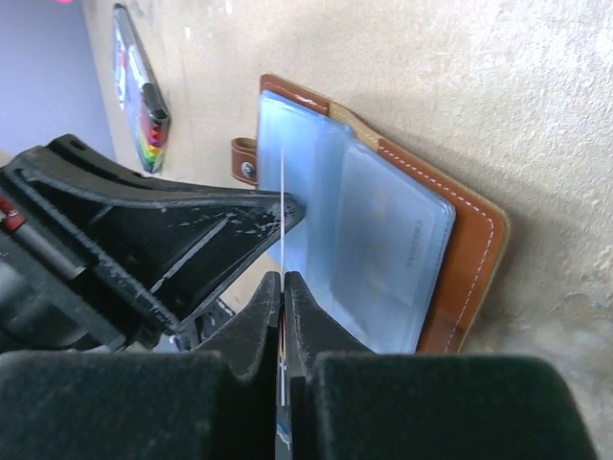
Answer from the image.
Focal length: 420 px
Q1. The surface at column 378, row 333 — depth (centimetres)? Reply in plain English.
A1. It's 16.9 centimeters away.

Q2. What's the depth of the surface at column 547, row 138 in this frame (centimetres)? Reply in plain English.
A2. Somewhere near 11.3 centimeters.

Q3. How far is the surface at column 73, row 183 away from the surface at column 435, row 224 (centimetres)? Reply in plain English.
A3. Straight line: 13.8 centimeters.

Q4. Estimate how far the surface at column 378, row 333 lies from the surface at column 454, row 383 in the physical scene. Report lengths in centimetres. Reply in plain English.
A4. My estimate is 14.1 centimeters.

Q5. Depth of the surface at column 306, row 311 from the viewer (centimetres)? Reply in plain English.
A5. Estimated at 10.3 centimeters.

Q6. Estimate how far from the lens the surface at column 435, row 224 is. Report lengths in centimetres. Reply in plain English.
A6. 12.8 centimeters from the camera.

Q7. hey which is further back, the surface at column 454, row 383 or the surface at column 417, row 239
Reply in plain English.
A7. The surface at column 417, row 239, I'd say.

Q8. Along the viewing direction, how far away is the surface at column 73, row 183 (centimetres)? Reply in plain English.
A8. Somewhere near 16.2 centimeters.

